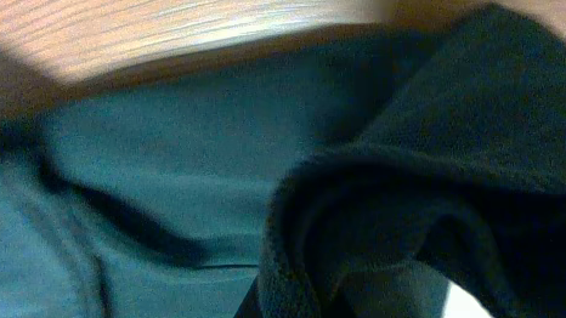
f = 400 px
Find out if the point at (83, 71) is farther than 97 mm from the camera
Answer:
yes
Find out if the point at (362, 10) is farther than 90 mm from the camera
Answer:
yes
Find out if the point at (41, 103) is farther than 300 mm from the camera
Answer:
no
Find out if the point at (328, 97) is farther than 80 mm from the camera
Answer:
yes
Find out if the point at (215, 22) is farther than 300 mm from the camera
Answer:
no
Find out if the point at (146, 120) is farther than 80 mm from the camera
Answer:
yes
